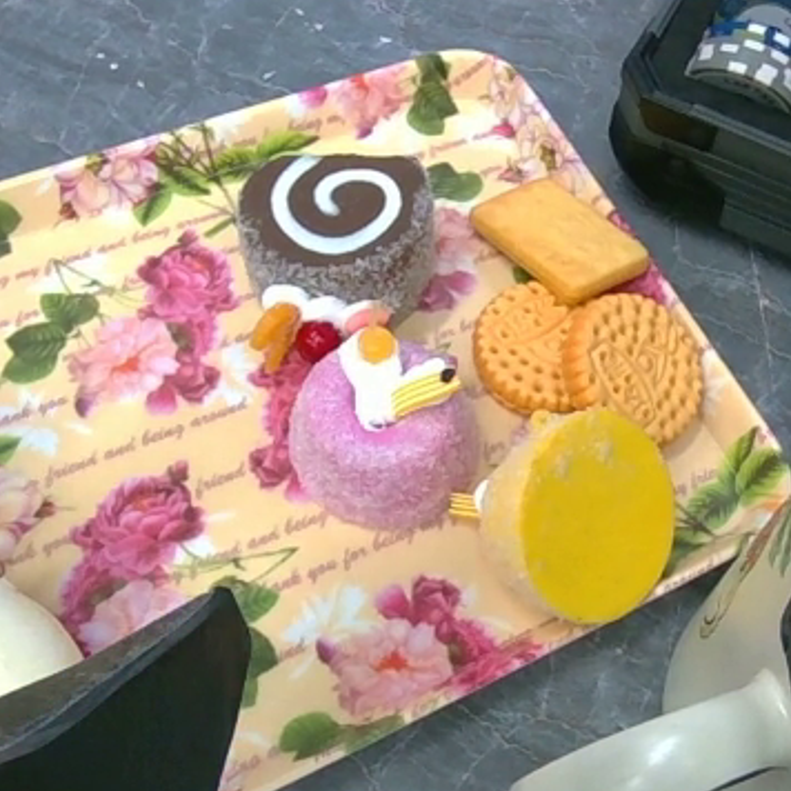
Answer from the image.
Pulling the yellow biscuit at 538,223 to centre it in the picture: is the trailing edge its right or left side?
Right.
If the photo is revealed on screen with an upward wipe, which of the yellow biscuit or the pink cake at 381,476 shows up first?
The pink cake.
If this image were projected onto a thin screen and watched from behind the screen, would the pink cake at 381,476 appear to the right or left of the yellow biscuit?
Right.
